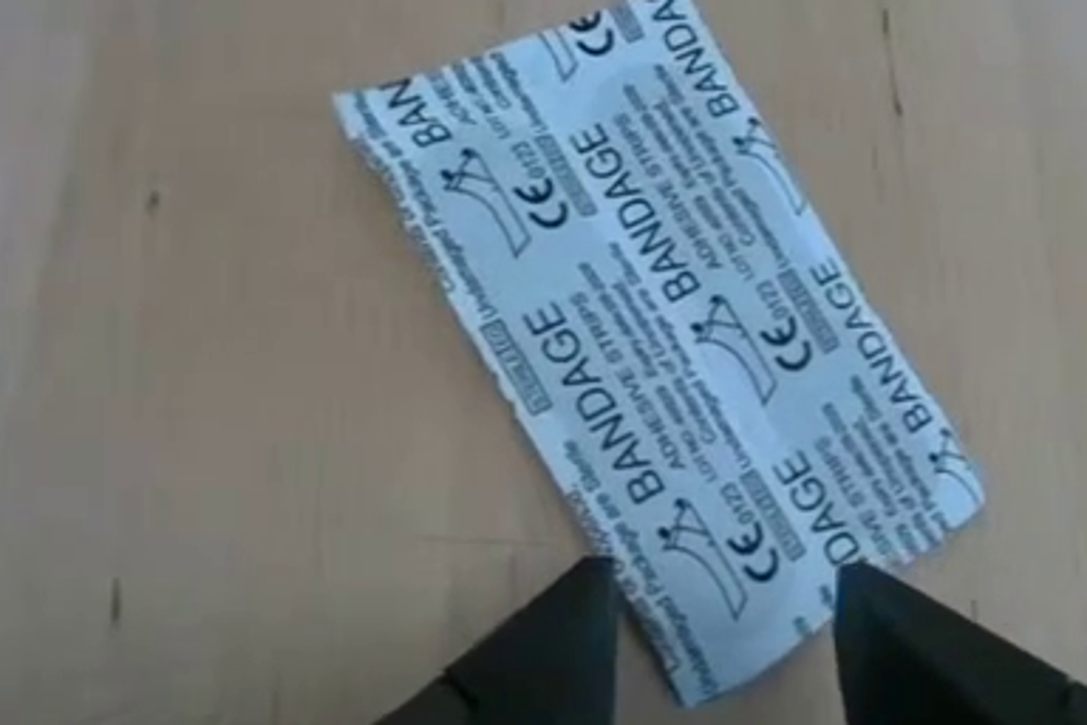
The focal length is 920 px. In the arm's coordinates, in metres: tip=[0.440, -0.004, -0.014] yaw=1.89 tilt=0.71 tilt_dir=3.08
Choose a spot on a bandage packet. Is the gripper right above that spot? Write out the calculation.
Bandage packet: at (660, 327)
Where the gripper would land: (736, 606)
Offset right in the image ≈ -0.010 m
Offset up in the image ≈ 0.035 m
Image right, in the arm's axes = (cos(yaw), sin(yaw)) = (cos(1.89), sin(1.89)) = (-0.314, 0.949)
Image up, in the arm's axes = (-sin(yaw), cos(yaw)) = (-0.949, -0.314)
Move = offset right × image right + offset up × image up = -0.010 × (-0.314, 0.949) + 0.035 × (-0.949, -0.314) = (-0.030, -0.020) m
New position = tip + move = (0.440, -0.004) + (-0.030, -0.020) = (0.410, -0.024) m
Length of the move = √((-0.030)² + (-0.020)²) = 0.036 m
Lined up (within 0.02 m)? 0.036 ≥ 0.02, so no
